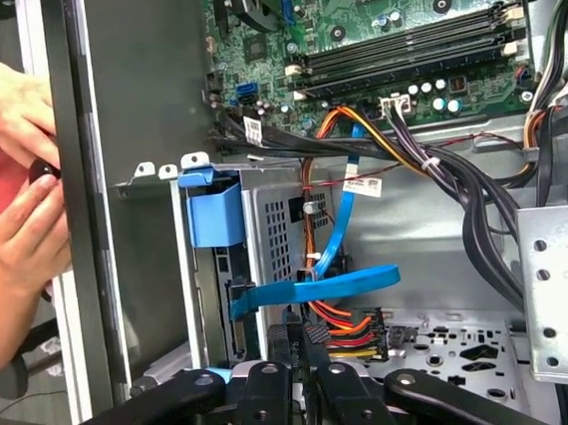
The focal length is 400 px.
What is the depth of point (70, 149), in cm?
21.7
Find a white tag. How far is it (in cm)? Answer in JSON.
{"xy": [251, 125], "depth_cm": 26.2}
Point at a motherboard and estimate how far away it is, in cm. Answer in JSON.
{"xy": [316, 29], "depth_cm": 31.4}
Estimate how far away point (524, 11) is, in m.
0.25
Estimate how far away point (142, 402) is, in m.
0.10
